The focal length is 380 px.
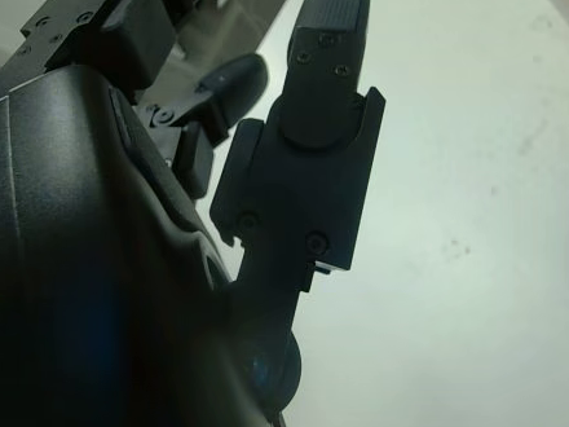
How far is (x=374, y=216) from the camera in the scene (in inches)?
10.47

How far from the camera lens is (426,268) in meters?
0.23

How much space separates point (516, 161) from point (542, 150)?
0.46 inches

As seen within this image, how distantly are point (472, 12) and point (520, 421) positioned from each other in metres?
0.21

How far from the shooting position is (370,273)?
10.30 inches

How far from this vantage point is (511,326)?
201 mm

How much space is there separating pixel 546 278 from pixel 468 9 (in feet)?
0.52

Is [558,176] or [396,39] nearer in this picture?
[558,176]

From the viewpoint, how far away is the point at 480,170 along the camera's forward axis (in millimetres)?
220

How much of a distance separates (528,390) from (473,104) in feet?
0.47

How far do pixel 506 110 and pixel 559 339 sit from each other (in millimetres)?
111

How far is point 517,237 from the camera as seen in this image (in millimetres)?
203

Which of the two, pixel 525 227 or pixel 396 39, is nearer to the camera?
pixel 525 227

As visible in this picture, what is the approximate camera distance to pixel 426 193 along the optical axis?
241 mm

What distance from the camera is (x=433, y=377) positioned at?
0.22m

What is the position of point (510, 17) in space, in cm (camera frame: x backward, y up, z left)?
(-21.8, 10.8, -12.4)

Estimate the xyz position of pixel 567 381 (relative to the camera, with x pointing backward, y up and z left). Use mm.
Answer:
(-183, -69, -116)

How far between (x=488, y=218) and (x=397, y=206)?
52 millimetres

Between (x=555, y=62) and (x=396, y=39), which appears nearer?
(x=555, y=62)

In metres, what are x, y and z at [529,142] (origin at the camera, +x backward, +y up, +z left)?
(-0.204, 0.036, -0.120)

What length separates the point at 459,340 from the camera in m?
0.22
